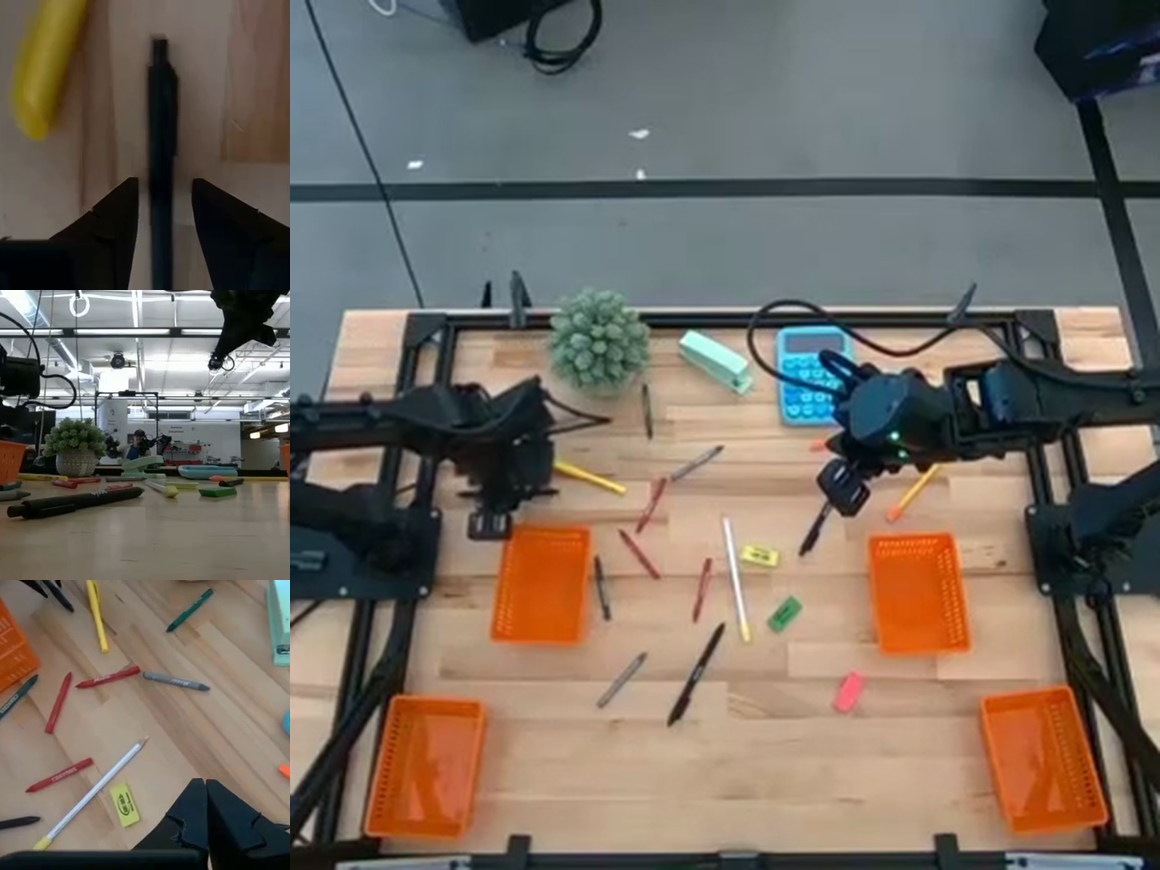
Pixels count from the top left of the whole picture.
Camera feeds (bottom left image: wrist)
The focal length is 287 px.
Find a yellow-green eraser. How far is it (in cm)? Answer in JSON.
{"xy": [125, 803], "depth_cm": 32.3}
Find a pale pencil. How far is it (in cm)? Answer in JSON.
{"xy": [89, 796], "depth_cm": 33.0}
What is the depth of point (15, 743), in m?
0.369
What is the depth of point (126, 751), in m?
0.347
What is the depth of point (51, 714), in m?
0.370
